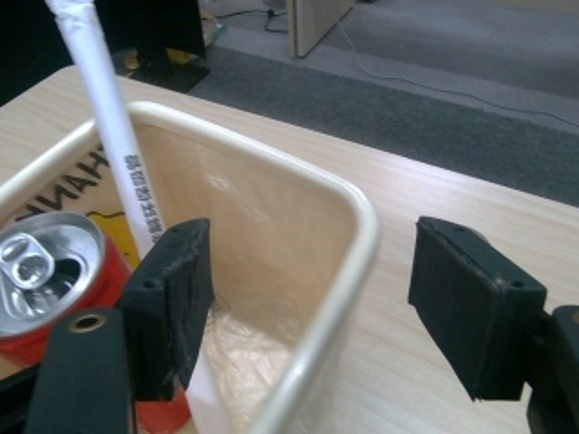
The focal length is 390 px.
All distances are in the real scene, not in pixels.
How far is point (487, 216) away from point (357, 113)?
1144 mm

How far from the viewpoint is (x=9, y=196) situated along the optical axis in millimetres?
172

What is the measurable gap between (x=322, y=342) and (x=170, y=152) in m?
0.14

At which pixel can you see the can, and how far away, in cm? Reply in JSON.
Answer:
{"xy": [37, 279], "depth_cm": 13.8}

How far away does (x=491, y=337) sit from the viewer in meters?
0.07

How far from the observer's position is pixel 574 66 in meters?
1.54

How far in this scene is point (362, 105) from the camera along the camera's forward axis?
1438 millimetres

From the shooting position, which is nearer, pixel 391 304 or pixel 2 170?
pixel 391 304

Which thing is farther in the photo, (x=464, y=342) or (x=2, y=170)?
(x=2, y=170)

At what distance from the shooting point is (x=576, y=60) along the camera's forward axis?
1.56m

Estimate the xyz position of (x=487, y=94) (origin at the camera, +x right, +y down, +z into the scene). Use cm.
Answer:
(72.1, -44.6, 145.2)

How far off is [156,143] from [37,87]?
398mm

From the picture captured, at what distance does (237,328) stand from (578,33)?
80.99 inches

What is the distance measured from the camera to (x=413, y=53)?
1642mm

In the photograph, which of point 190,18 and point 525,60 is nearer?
point 190,18

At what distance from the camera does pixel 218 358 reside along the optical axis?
0.862 feet

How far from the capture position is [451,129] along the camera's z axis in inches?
52.81

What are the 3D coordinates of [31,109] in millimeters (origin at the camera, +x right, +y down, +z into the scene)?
(-314, -131, 465)
